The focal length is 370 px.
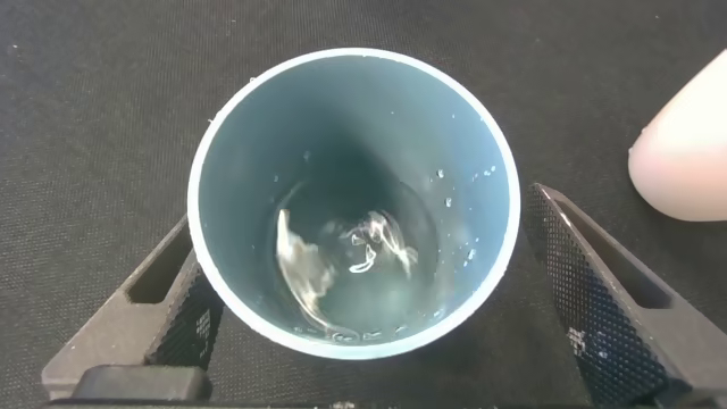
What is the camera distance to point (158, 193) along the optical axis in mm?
182

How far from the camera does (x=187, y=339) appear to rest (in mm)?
81

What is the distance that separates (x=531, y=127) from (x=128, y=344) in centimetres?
20.7

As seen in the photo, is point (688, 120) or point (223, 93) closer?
point (688, 120)

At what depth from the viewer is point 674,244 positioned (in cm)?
18.5

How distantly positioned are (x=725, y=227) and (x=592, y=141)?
78 millimetres

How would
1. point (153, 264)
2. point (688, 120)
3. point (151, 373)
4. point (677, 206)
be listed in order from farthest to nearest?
point (677, 206) → point (688, 120) → point (153, 264) → point (151, 373)

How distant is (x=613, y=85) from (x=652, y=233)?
9.1 cm

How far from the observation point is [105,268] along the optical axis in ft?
0.55

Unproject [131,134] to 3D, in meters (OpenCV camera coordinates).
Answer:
(-0.121, -0.039, 0.193)

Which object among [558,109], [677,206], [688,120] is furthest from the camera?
[558,109]

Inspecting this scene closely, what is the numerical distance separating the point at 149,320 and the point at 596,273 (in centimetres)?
9.9

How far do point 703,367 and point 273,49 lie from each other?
224 mm

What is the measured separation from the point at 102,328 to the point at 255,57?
0.590ft

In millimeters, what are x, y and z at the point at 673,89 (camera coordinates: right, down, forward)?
(186, -71, 218)

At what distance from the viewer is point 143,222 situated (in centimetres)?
17.6

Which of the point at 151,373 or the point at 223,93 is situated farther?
the point at 223,93

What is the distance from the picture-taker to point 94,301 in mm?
163

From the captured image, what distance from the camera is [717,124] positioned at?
0.14m

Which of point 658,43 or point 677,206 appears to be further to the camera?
point 658,43

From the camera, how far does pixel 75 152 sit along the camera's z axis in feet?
0.62

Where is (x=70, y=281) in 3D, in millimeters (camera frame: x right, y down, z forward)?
(-132, 33, 166)

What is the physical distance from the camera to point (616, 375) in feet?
0.26
